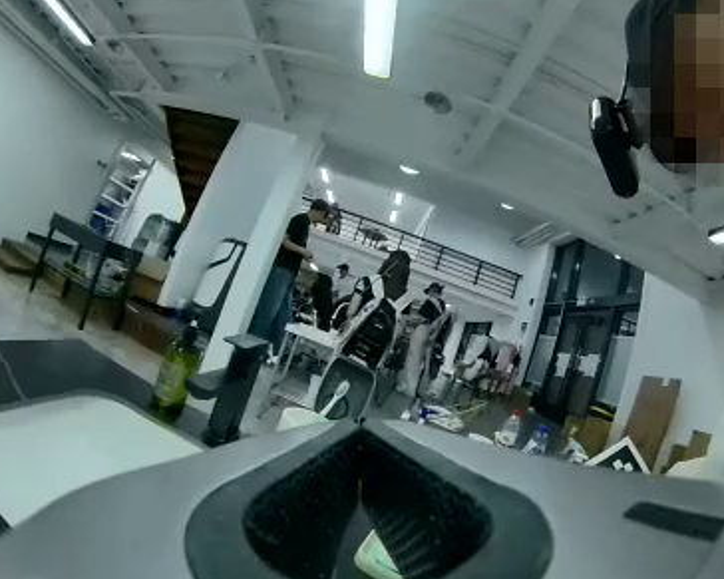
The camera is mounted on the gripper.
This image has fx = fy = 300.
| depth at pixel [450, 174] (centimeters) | 273.5 |
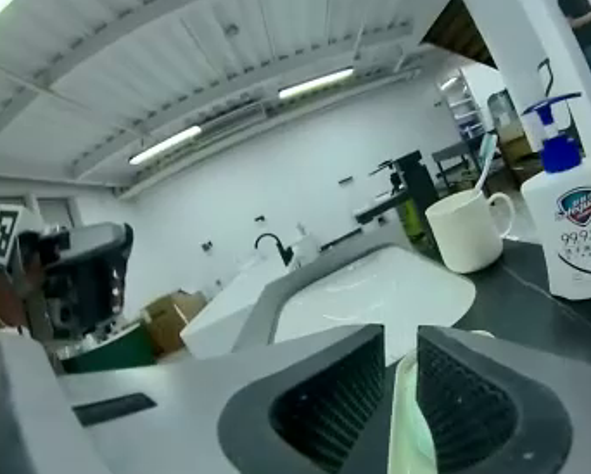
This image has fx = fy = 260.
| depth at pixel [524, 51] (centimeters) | 159.7 |
